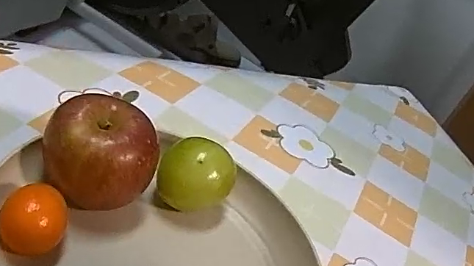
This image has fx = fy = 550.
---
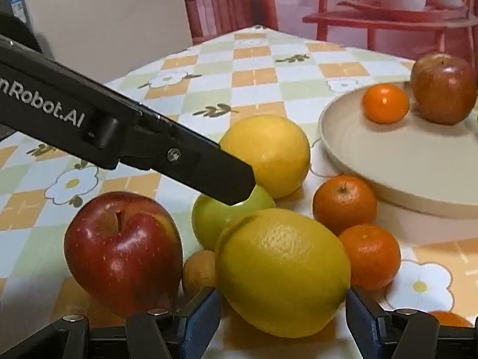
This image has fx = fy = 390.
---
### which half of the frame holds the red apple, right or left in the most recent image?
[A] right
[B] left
B

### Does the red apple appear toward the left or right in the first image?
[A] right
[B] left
B

